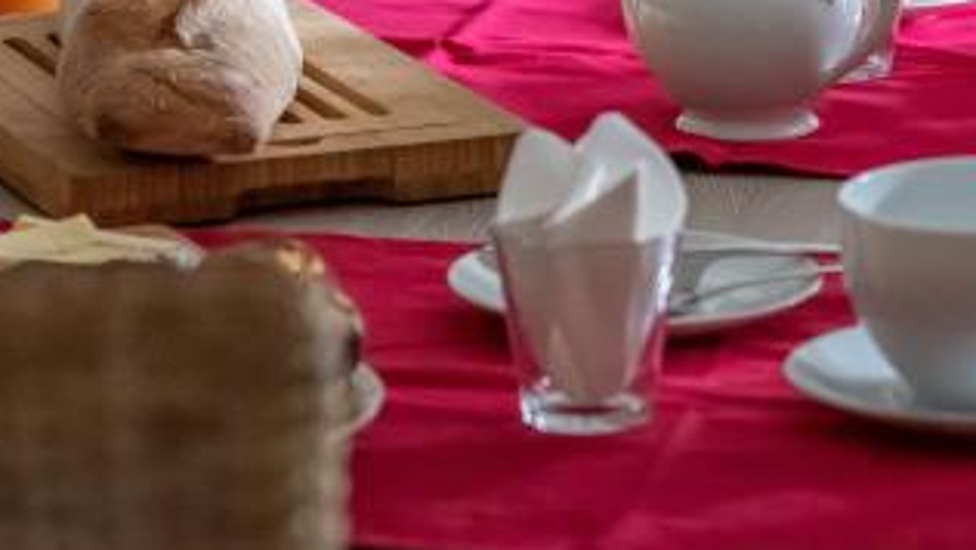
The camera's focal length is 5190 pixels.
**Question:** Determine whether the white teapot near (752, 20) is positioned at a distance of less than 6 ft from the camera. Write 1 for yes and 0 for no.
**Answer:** 0

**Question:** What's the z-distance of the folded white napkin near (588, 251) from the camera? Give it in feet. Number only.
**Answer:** 7.0

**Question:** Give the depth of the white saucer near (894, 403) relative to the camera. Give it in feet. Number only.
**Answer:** 7.0

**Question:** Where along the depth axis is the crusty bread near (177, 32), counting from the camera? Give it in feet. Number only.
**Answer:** 8.4

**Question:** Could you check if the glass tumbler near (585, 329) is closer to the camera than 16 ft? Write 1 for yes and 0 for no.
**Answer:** 1

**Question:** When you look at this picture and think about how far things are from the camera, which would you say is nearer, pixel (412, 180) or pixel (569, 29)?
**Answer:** pixel (412, 180)

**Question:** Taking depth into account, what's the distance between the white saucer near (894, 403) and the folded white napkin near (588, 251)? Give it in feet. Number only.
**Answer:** 0.5

